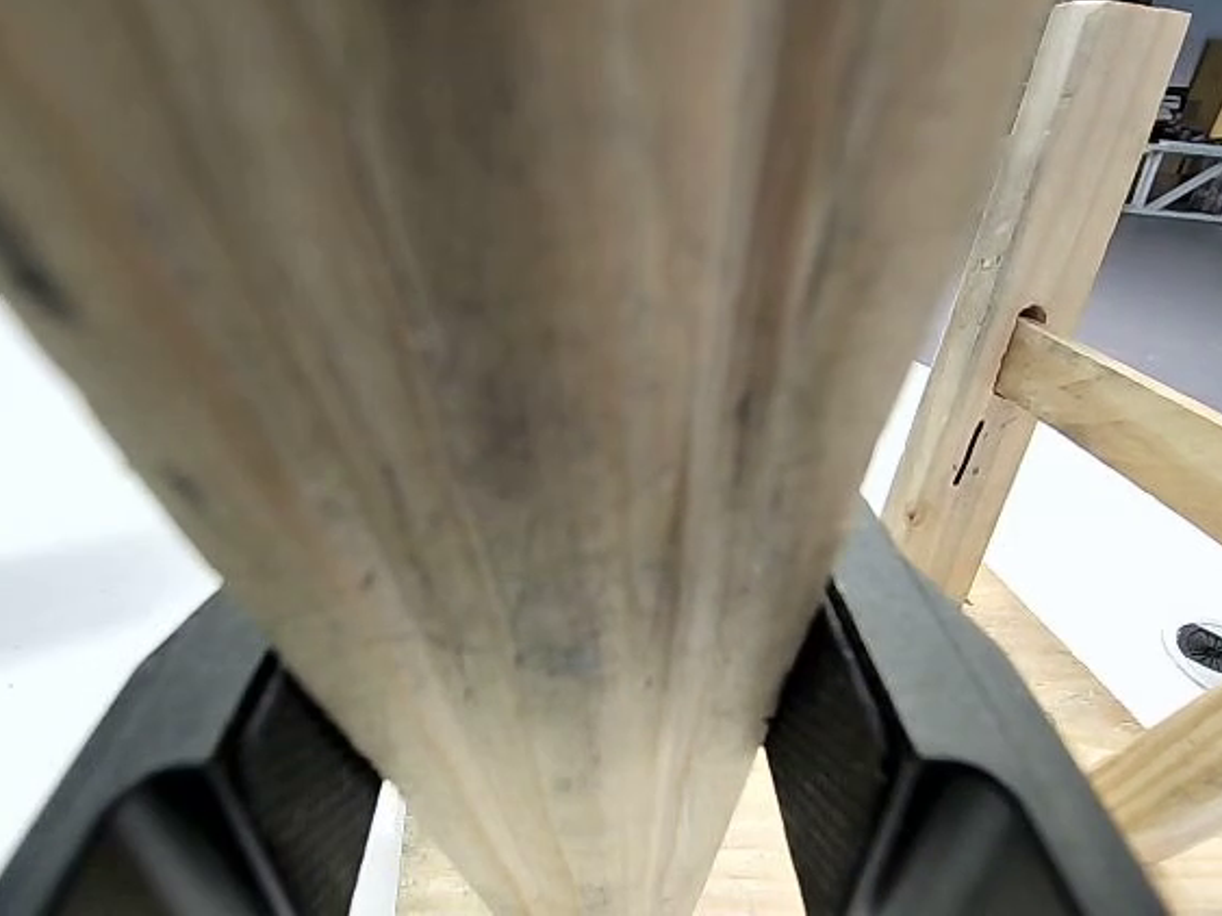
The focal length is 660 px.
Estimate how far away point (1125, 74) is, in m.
0.18
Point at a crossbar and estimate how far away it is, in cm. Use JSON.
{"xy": [1108, 420], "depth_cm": 18.5}
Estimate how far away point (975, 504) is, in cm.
24.0
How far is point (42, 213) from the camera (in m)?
0.04
